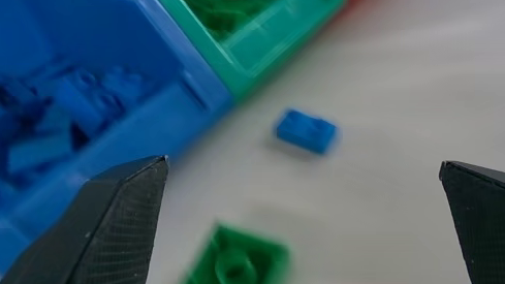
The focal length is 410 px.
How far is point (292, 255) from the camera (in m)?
0.172
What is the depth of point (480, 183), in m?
0.084
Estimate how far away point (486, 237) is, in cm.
8.1
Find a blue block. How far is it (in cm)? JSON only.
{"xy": [310, 132], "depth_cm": 21.4}
